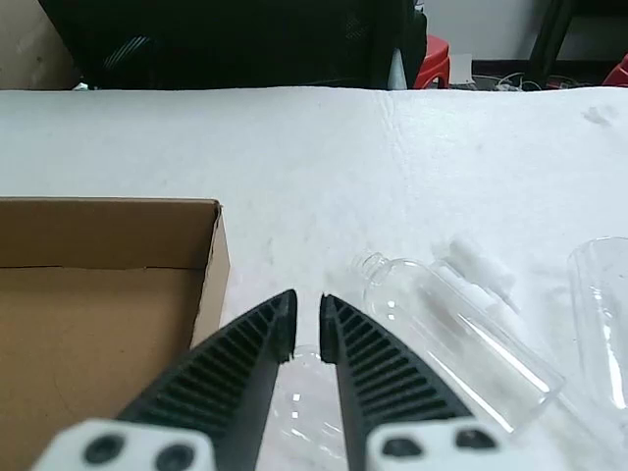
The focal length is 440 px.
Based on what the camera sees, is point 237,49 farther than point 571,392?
Yes

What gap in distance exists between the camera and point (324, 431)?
0.676 ft

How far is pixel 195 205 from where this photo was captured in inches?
8.85

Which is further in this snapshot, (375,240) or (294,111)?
(294,111)

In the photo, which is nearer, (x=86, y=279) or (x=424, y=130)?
(x=86, y=279)

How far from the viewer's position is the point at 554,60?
2108mm

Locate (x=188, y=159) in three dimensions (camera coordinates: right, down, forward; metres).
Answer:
(-0.107, -0.060, 0.350)

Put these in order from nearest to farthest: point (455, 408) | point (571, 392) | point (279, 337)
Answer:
point (455, 408) < point (279, 337) < point (571, 392)

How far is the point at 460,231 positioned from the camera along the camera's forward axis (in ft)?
0.970

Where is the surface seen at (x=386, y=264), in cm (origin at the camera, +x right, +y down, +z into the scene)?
(3.8, 1.8, 27.4)

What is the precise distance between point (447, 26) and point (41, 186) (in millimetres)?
2213

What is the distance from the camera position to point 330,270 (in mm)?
272

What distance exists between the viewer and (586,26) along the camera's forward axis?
1.986 metres

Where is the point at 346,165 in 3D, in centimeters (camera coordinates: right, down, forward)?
(1.8, -5.5, 34.6)

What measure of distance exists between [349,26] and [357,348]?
594 millimetres

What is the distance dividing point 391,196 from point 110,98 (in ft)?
0.940

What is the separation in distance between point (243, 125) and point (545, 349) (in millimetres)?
286

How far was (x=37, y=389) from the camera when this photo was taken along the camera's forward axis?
8.54 inches

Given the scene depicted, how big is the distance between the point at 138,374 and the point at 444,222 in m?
0.207

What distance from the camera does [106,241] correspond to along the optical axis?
0.246 m

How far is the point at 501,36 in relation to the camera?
218.3 centimetres

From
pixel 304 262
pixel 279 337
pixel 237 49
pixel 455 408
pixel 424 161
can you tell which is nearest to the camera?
pixel 455 408

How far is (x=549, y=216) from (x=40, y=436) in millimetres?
320
